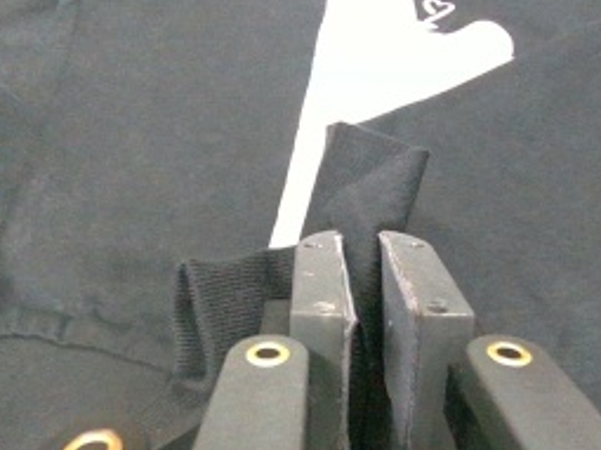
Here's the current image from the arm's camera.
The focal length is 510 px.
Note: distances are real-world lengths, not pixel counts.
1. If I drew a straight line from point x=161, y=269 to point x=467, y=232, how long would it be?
10.0 centimeters.
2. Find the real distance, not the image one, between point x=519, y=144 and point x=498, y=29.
6.5 centimeters.
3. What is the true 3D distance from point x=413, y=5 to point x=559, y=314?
15.1 centimeters.
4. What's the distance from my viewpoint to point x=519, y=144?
18.3 centimeters.
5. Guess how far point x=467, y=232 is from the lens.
16.6 centimeters.
